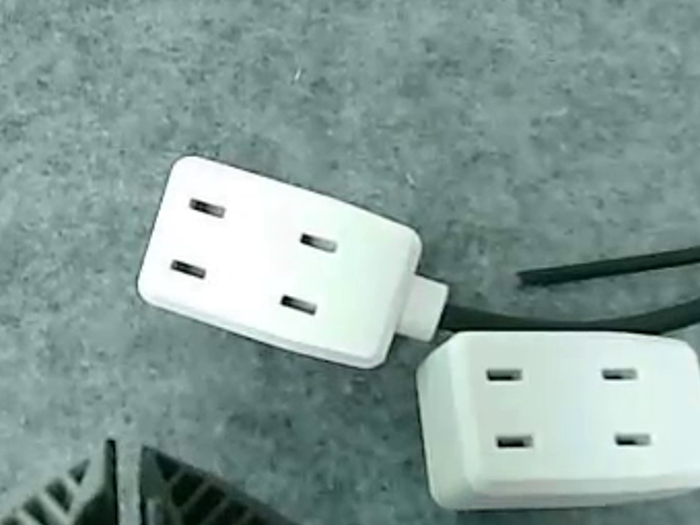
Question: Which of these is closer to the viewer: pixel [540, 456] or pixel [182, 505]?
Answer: pixel [182, 505]

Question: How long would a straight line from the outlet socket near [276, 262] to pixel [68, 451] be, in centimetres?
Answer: 5.5

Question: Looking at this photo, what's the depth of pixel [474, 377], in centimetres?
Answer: 16.6

